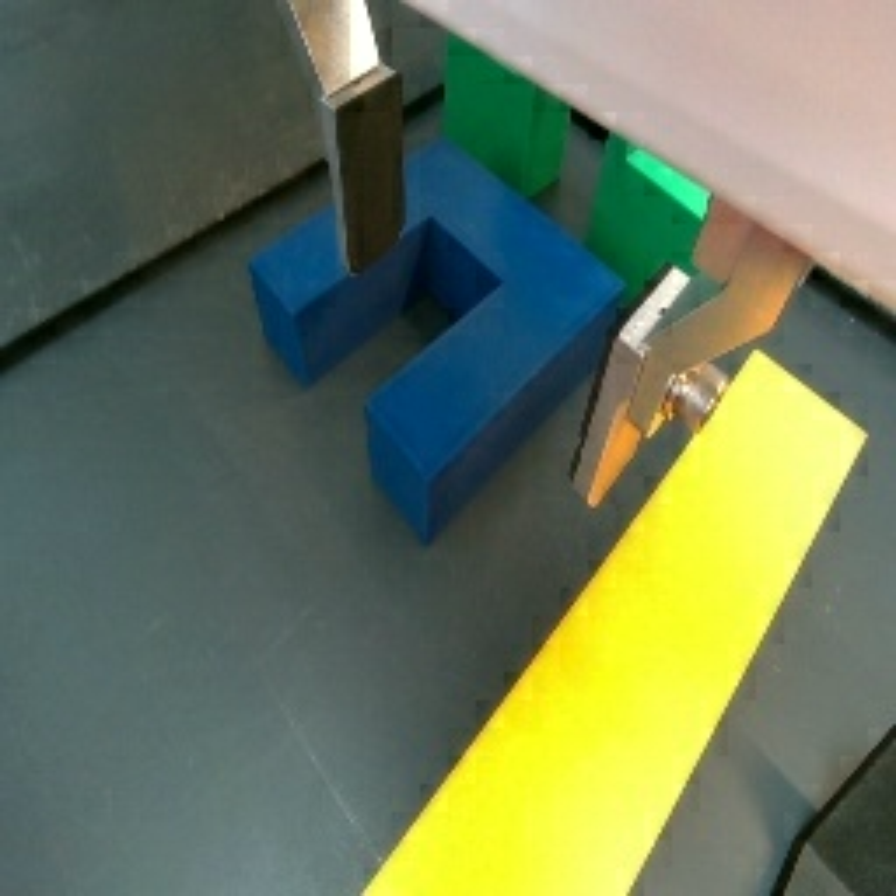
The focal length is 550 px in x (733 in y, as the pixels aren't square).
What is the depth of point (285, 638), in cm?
16.8
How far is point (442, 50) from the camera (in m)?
0.30
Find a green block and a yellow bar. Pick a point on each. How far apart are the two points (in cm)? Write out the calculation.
Green block: at (498, 117), depth ~ 25.9 cm
Yellow bar: at (575, 775), depth ~ 11.8 cm
Difference across the image ~ 17.2 cm
Depth difference = 25.9 - 11.8 = 14.1 cm
Straight-line distance = sqrt(difference across the image**2 + depth difference**2) = sqrt(17.2**2 + 14.1**2) = 22.2 cm
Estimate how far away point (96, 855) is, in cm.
14.0
